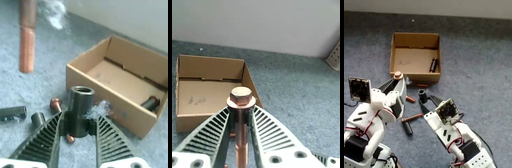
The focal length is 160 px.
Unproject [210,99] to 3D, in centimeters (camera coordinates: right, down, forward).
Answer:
(-9.9, 3.3, 33.3)

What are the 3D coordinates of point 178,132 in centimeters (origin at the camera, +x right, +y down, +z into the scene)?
(-13.2, 8.2, 26.1)

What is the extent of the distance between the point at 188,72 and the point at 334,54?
1.772 feet

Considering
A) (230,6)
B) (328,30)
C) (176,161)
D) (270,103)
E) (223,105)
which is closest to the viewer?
(176,161)

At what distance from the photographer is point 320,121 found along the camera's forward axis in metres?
0.40

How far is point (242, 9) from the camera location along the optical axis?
0.44 meters

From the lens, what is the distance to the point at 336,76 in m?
0.60

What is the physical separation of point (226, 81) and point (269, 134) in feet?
1.01

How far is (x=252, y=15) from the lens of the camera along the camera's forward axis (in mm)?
457

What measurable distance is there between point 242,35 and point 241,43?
29 mm

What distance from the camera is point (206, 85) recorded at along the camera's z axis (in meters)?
0.36

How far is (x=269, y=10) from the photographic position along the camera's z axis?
1.516ft

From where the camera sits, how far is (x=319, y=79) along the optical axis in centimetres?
54.1

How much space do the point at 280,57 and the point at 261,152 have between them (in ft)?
1.66

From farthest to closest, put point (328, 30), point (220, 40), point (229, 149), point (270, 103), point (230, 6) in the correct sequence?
point (328, 30), point (220, 40), point (230, 6), point (270, 103), point (229, 149)

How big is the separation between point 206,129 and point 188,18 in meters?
0.40

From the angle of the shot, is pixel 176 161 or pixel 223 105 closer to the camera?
pixel 176 161

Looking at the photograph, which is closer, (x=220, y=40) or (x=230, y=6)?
(x=230, y=6)

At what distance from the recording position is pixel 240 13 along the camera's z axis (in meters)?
0.44

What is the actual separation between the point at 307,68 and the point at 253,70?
0.22 metres

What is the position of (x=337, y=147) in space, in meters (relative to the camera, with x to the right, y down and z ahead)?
(0.178, 0.140, 0.361)

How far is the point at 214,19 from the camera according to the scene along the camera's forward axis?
0.43 metres

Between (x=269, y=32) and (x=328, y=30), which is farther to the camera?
(x=328, y=30)
